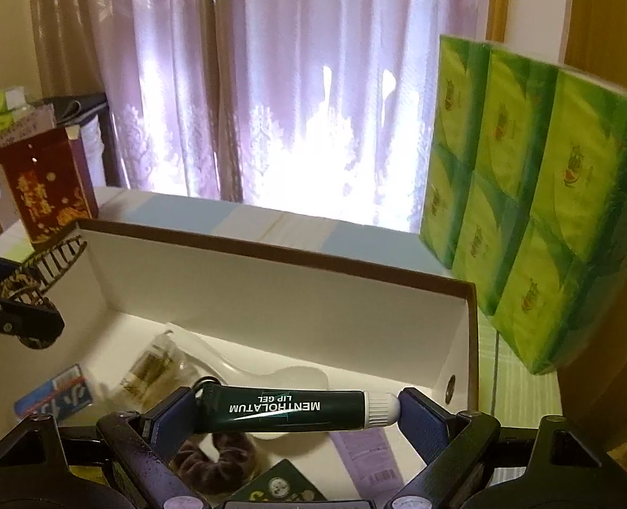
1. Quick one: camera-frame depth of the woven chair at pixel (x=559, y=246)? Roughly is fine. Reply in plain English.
I can't tell, because I don't see any woven chair.
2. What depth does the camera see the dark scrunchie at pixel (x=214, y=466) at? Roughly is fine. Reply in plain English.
Roughly 21cm.
